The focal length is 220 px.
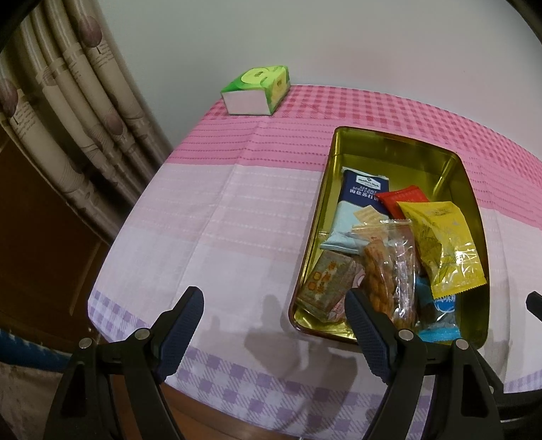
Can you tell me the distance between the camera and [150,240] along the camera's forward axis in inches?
10.11

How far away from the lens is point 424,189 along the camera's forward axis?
229mm

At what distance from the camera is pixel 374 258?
148mm

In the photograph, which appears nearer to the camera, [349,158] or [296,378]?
[296,378]

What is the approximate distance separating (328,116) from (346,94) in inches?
4.55

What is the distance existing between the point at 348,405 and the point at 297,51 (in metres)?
0.58

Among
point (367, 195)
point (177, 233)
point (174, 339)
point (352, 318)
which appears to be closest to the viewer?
point (174, 339)

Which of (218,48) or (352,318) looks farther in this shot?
(218,48)

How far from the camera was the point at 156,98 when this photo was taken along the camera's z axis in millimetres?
579

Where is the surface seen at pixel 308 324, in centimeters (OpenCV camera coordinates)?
(2.7, 7.5, 14.3)

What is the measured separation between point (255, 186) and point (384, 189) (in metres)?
0.16

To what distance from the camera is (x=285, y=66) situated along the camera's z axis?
386 millimetres

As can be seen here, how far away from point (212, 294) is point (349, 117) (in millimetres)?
349

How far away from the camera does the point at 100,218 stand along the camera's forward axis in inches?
22.06

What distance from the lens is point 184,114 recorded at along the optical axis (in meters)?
0.62

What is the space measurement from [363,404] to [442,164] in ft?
0.96

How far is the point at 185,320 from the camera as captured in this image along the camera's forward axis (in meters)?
0.08

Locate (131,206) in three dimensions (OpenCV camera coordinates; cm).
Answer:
(-50.6, -5.4, 67.8)

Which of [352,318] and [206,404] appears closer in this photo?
[352,318]

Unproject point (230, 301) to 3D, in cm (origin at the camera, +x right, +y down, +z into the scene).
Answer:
(-4.0, 7.9, 19.8)

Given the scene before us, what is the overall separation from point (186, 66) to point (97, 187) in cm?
47.0

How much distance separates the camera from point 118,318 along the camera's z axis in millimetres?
199

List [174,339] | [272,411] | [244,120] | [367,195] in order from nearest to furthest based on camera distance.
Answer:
1. [174,339]
2. [272,411]
3. [367,195]
4. [244,120]
